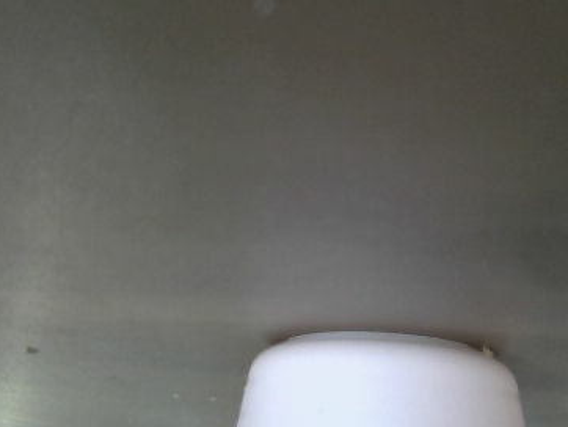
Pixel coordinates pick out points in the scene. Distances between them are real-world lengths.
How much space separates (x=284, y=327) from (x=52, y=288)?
4.3cm

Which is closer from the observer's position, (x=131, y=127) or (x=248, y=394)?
(x=131, y=127)

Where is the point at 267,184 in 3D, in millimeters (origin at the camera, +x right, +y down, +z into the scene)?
(-2, -3, 71)

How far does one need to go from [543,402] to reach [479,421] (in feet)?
0.367

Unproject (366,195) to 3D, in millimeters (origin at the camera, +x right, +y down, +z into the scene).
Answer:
(8, -2, 72)

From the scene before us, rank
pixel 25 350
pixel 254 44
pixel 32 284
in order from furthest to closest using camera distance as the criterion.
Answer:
1. pixel 25 350
2. pixel 32 284
3. pixel 254 44

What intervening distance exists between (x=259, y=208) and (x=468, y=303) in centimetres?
4.8

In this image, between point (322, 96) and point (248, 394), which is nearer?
point (322, 96)

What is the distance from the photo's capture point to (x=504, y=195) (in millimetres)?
69

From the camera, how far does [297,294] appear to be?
11.4cm

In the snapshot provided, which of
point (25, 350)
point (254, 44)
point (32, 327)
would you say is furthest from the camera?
point (25, 350)

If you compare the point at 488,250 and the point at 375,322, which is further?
the point at 375,322

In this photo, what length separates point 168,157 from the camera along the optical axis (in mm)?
67

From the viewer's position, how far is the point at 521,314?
11.5cm

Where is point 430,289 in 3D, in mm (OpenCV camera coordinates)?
(21, 11, 105)

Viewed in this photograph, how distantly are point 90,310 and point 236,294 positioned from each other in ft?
0.115

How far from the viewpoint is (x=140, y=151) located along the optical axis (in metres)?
0.066

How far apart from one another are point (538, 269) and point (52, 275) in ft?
0.234

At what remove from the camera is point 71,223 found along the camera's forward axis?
8.7 cm

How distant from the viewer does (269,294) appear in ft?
0.378

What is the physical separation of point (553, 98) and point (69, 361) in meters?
0.187

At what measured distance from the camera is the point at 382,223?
7.9 cm

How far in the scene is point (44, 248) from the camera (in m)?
0.099
